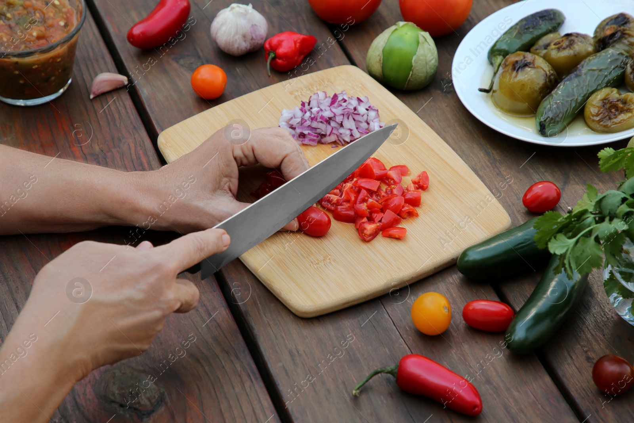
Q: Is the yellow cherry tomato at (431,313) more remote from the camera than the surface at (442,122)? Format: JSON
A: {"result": false}
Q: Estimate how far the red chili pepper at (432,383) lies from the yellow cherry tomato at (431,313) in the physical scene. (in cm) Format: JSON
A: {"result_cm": 5.2}
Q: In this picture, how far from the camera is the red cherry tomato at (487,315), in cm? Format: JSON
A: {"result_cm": 54.1}
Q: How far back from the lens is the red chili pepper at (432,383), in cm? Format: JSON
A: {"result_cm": 50.7}
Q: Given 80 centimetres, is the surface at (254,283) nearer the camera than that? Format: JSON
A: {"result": true}
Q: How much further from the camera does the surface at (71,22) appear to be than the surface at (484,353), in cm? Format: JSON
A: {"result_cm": 12.2}
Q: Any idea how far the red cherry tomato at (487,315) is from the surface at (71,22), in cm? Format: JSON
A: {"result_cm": 43.4}
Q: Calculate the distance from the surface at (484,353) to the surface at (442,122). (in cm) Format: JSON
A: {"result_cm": 24.0}
